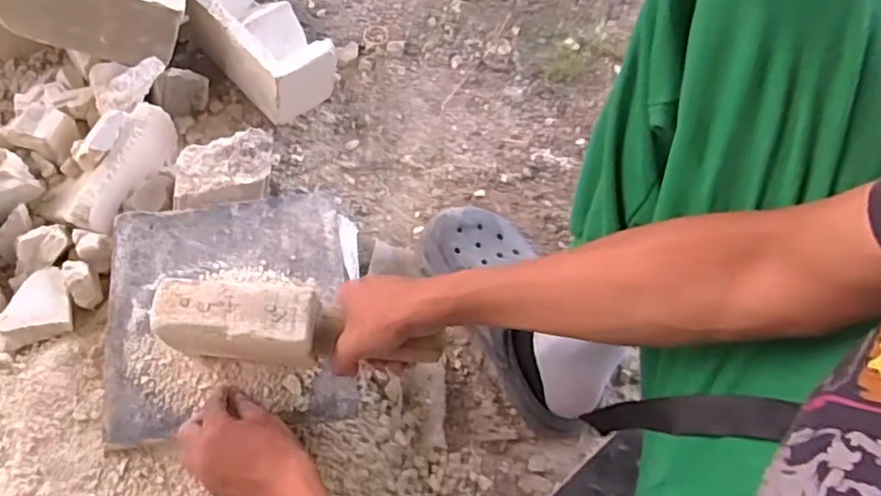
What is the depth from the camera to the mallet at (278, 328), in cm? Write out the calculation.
Opposite edges: (150, 310), (443, 341)
Actual span across the view ≈ 25.6 cm
Apparent span = √((443 - 150)² + (341 - 310)²) = 295 px
Focal length ≈ 620 px
Distance from the camera = focal length × actual span / apparent span = 620 × 25.6 / 295 = 53.8 cm
